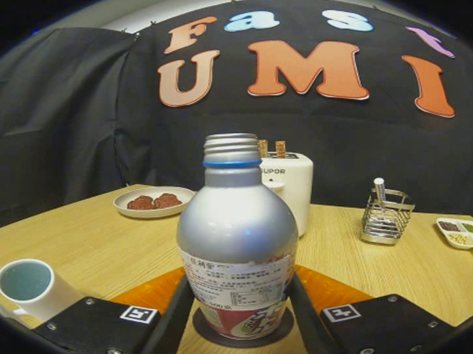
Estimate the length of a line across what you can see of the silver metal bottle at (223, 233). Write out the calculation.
Actual size: about 6.1 cm
Edges: (177, 227), (296, 243)
Apparent size = sqrt((296 - 177)^2 + (243 - 227)^2) = 120 px
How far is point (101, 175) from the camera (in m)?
0.764
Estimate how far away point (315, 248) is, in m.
0.340
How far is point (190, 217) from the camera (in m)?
0.103
